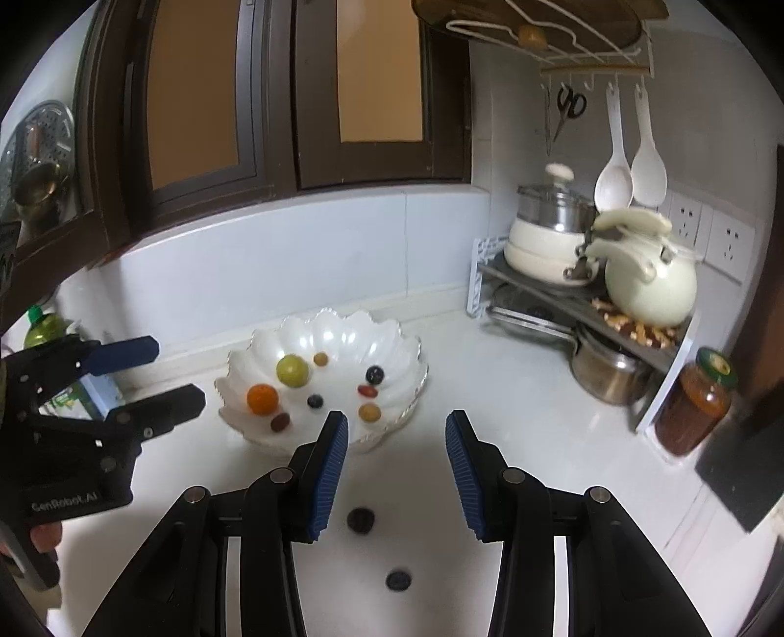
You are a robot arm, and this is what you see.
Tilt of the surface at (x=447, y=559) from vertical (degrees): 90 deg
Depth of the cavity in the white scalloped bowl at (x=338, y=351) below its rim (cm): 5.8 cm
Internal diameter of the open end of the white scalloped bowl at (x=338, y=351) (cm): 26.1 cm
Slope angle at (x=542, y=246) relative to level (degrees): 77 deg
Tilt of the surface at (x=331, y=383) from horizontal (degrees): 2 deg
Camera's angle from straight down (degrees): 60 deg
